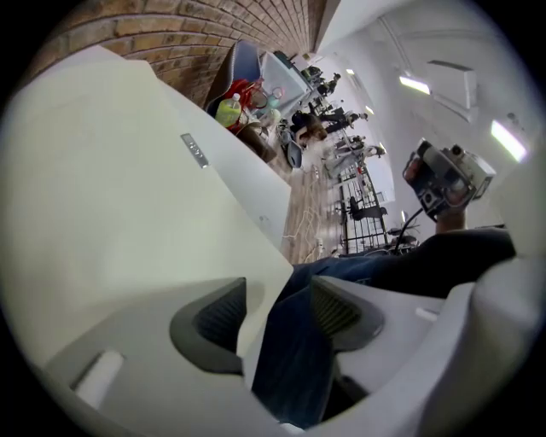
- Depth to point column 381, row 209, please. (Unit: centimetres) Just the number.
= 226
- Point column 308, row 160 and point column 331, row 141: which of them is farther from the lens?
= point column 331, row 141
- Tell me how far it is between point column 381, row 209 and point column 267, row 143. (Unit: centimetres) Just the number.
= 277
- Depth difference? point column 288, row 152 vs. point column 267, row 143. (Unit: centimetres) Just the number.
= 100
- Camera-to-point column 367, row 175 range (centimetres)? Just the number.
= 291
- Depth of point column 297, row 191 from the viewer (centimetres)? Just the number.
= 184
